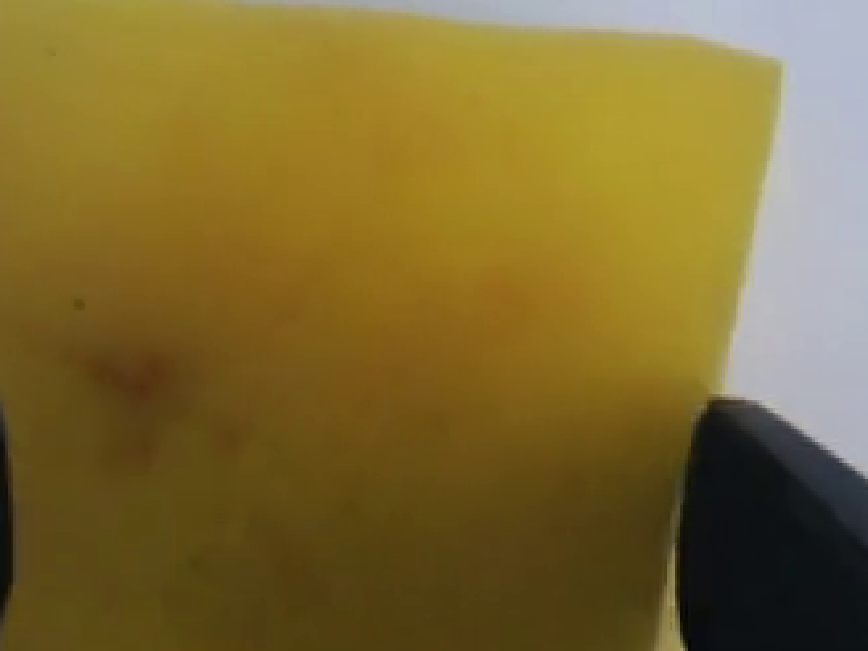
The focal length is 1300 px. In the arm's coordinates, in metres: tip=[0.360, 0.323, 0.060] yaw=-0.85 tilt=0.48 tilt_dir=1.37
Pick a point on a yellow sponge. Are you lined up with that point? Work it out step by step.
Yellow sponge: pixel (252, 220)
Going straight down, the gripper lands at: (373, 535)
Error right in the picture ≈ -0.014 m
Error up in the picture ≈ 0.031 m
Picture right, in the arm's axes = (cos(yaw), sin(yaw)) = (cos(-0.85), sin(-0.85)) = (0.660, -0.751)
Picture up, in the arm's axes = (-sin(yaw), cos(yaw)) = (0.751, 0.660)
Move = error right · picture right + error up · picture up = -0.014 · (0.660, -0.751) + 0.031 · (0.751, 0.660) = (0.014, 0.031) m
New position = tip + move = (0.360, 0.323) + (0.014, 0.031) = (0.374, 0.354) m
Distance to move = √(0.014² + 0.031²) = 0.034 m
Lined up (within 0.02 m)? 0.034 ≥ 0.02, so no
